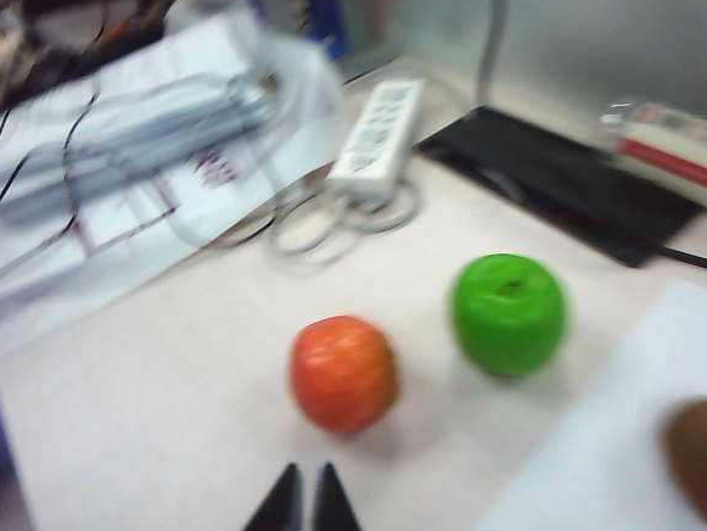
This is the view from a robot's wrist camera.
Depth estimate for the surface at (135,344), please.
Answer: Roughly 47.5 cm.
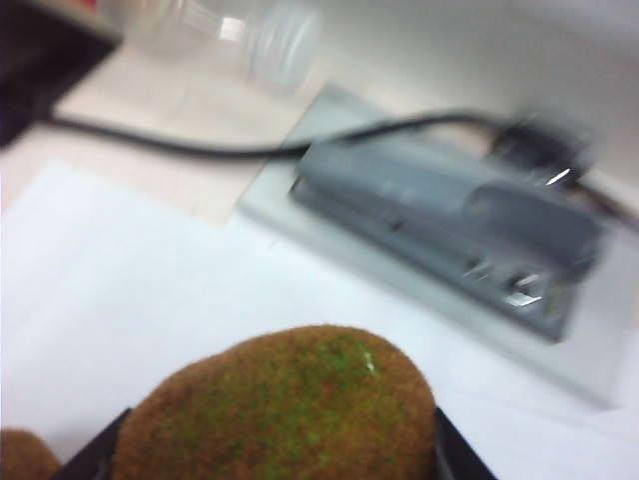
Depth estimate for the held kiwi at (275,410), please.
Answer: Roughly 8.5 cm.
